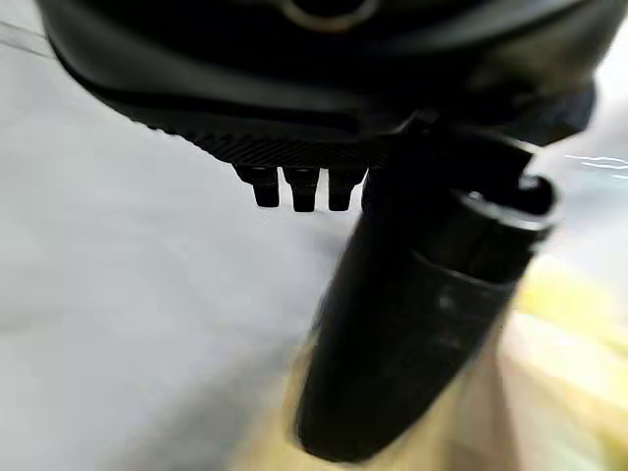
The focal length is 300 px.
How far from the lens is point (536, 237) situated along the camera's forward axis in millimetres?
50

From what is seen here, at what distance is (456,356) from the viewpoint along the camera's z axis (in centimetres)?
6.6

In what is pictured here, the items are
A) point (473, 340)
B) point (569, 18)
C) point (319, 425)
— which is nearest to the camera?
point (569, 18)

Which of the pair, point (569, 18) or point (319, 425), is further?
point (319, 425)

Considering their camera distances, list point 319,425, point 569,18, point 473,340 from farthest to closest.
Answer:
1. point 319,425
2. point 473,340
3. point 569,18

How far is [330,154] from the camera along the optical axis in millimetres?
72

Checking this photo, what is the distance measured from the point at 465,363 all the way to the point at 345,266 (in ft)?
0.114

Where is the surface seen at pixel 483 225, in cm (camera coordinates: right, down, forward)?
(2.6, -0.4, 5.1)

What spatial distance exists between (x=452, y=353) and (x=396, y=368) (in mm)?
13

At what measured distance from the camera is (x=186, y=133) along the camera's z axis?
6.1cm

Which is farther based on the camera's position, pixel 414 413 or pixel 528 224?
pixel 414 413

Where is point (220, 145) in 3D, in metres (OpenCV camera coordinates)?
(-0.026, -0.024, 0.069)

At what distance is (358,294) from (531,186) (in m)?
0.040

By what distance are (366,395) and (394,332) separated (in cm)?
2.5

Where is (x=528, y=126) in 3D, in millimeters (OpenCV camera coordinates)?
(36, -23, 55)

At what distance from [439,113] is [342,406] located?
7.7 centimetres

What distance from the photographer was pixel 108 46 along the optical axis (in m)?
0.042

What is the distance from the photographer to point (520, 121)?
0.054 metres

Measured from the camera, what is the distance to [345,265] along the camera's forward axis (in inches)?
2.79

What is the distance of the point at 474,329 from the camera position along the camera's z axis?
2.44 inches

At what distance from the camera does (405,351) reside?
0.222 ft

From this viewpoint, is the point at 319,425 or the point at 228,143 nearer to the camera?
the point at 228,143
